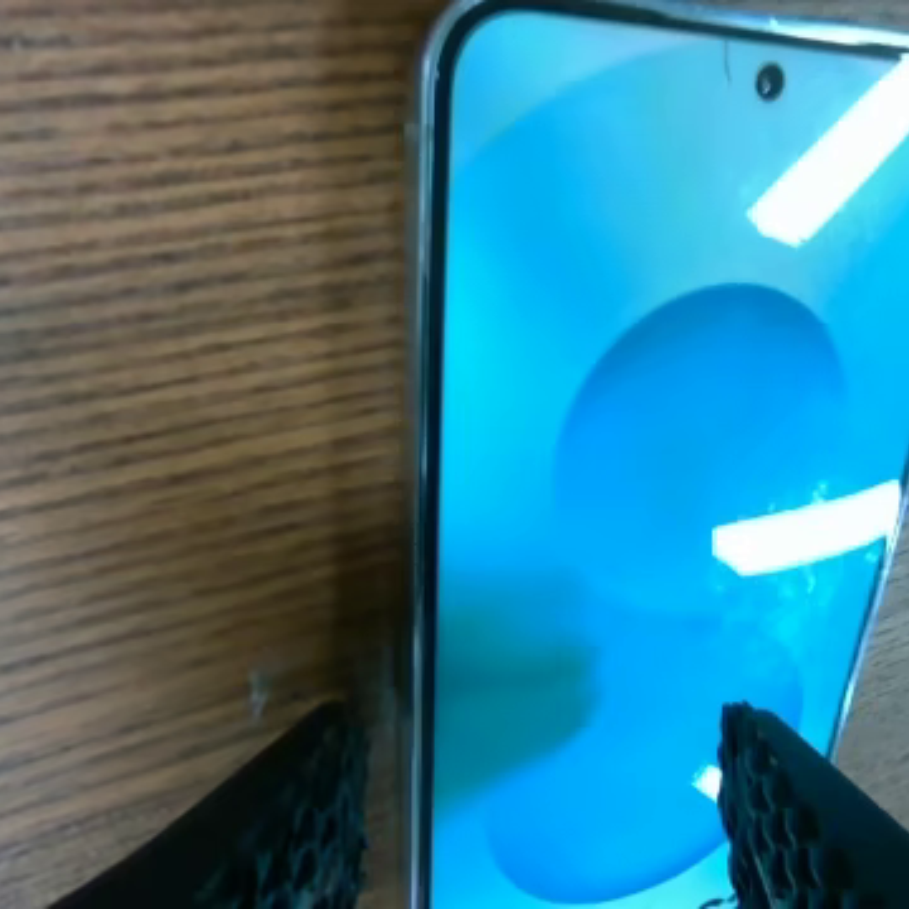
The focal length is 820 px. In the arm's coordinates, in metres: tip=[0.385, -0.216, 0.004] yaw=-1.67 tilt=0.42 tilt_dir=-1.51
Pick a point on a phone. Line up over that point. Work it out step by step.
Phone: pixel (703, 175)
Going straight down, the gripper lands at: (520, 700)
Offset right in the picture ≈ 0.019 m
Offset up in the picture ≈ 0.062 m
Picture right, in the arm's axes = (cos(yaw), sin(yaw)) = (cos(-1.67), sin(-1.67)) = (-0.099, -0.995)
Picture up, in the arm's axes = (-sin(yaw), cos(yaw)) = (0.995, -0.099)
Move = offset right * picture right + offset up * picture up = 0.019 * (-0.099, -0.995) + 0.062 * (0.995, -0.099) = (0.060, -0.025) m
Target = tip + move = (0.385, -0.216) + (0.060, -0.025) = (0.445, -0.241) m
Length of the move = sqrt(0.060^2 + (-0.025)^2) = 0.065 m
Already lined up (within 0.02 m)? 0.065 >= 0.02, so no
